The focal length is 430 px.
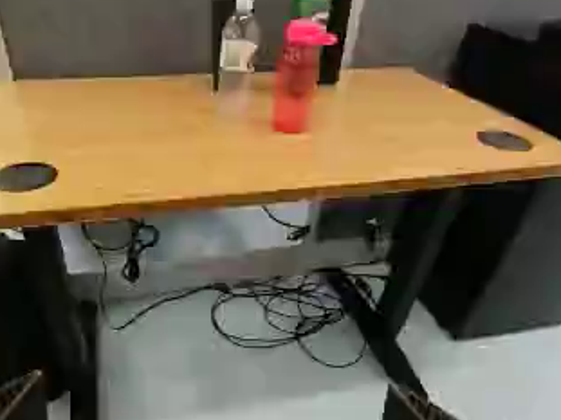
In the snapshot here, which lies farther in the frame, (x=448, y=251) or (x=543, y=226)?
(x=448, y=251)

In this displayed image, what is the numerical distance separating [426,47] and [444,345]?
0.86 metres

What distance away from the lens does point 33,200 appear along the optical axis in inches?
21.92

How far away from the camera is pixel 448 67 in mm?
1421

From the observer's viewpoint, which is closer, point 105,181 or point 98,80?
point 105,181

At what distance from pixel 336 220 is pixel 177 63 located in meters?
0.73

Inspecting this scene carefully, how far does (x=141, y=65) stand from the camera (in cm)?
108.6

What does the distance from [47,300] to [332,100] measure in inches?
30.14

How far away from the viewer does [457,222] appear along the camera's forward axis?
136.8 centimetres

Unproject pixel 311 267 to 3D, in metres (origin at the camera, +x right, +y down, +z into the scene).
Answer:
(0.107, 0.211, 1.590)

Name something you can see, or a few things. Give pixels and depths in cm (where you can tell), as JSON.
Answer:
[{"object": "black bag", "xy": [18, 307], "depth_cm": 89.9}, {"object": "red bottle", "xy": [298, 78], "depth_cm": 80.2}, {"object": "table", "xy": [143, 166], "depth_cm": 69.4}, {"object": "loose cables", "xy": [276, 307]}, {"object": "clear bottle", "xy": [239, 44]}]

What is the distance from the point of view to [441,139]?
88.9 cm

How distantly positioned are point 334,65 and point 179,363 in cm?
85.3

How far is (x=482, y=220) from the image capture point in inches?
50.18

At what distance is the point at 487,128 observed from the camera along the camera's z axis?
0.96 meters

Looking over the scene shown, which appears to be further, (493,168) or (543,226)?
(543,226)

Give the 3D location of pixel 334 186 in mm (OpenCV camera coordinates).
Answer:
(79, -32, 703)

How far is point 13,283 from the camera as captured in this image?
34.34 inches
